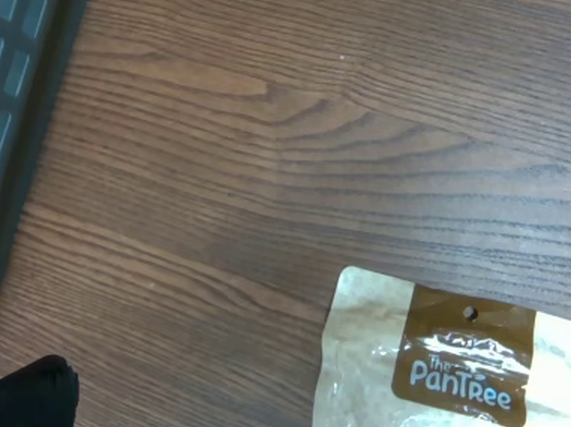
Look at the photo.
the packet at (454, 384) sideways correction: Right 7.1 cm.
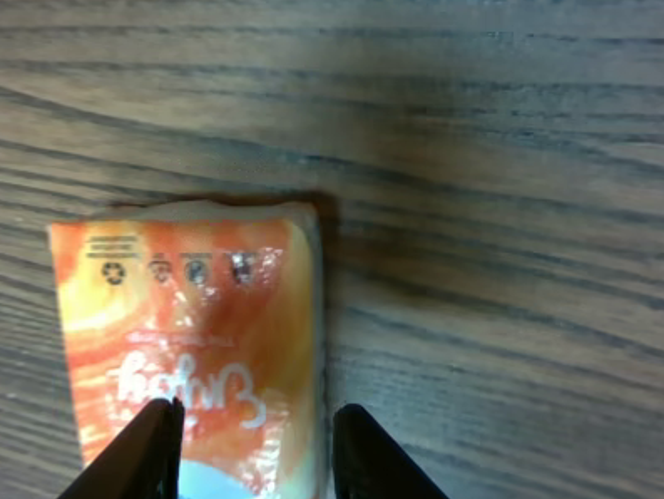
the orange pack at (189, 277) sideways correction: Left 1.4 cm.
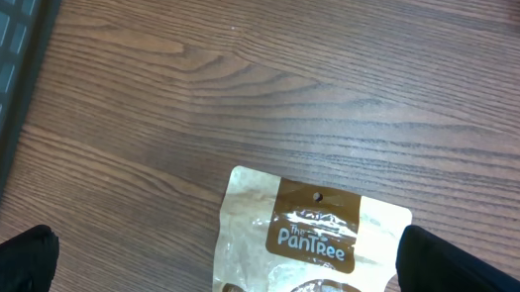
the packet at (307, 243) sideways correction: Right 7.1 cm.
